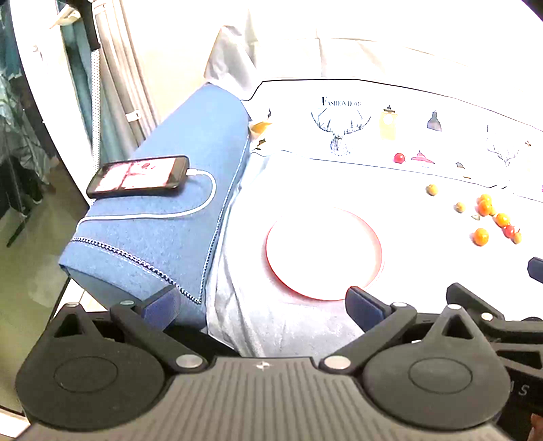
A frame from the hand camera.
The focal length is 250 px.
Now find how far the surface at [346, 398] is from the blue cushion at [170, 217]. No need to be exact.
about 306 mm
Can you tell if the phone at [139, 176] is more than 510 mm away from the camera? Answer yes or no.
no
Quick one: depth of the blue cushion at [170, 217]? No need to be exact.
about 312 mm
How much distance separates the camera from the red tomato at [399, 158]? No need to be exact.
about 581 mm
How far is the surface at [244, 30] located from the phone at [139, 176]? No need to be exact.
about 554 mm
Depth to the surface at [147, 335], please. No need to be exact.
about 69 mm
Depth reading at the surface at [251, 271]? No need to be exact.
about 403 mm
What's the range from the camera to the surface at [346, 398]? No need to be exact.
about 45 mm
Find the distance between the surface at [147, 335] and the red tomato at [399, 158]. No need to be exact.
about 680 mm
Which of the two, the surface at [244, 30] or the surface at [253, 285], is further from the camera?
the surface at [244, 30]
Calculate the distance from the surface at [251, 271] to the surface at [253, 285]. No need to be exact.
about 25 mm
